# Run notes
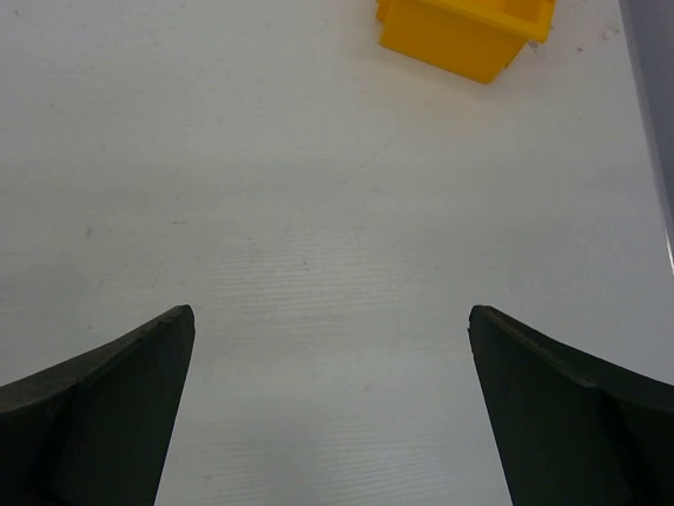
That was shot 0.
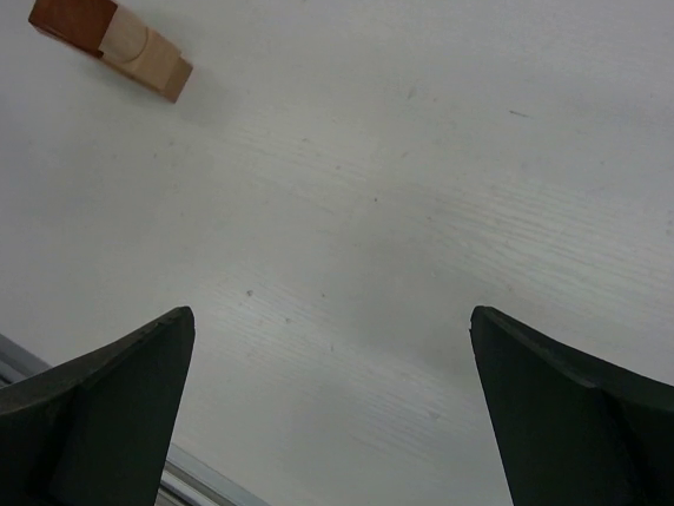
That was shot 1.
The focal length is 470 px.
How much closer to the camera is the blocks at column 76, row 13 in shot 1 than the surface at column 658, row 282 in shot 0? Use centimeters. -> 9.2 centimeters
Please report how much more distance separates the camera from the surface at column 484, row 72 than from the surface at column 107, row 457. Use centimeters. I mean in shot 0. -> 28.1 centimeters
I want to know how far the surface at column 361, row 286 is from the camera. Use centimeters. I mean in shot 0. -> 33.9 centimeters
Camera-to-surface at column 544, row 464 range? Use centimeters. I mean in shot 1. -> 9.7 centimeters
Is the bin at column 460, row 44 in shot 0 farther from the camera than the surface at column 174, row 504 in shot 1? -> yep
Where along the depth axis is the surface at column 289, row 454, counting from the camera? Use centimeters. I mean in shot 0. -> 31.0 centimeters
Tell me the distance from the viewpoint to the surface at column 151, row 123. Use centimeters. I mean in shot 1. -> 33.0 centimeters
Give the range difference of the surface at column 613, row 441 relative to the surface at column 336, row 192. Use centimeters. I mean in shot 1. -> -21.2 centimeters
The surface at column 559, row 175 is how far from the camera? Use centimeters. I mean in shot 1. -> 24.7 centimeters
